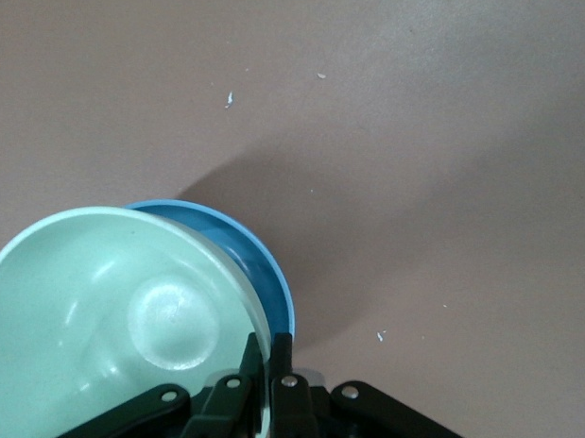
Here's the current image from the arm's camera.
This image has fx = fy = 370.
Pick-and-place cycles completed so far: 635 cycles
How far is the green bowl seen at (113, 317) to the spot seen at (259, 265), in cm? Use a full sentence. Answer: The spot seen at (259, 265) lies at a distance from the green bowl seen at (113, 317) of about 8.6 centimetres.
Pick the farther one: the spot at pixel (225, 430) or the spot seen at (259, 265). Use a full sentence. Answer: Of the spot at pixel (225, 430) and the spot seen at (259, 265), the one sitting further away is the spot seen at (259, 265).
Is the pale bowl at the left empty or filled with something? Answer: The pale bowl is empty.
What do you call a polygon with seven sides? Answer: A heptagon
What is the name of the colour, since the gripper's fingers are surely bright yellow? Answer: Black
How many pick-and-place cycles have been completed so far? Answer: So far, 635 cycles have been completed.
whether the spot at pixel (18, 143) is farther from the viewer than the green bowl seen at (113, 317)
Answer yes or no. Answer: yes
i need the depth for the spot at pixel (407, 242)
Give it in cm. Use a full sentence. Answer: By my estimate, the spot at pixel (407, 242) is 23.9 centimetres from the camera.
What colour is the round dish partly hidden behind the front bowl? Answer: The partly hidden dish is blue.
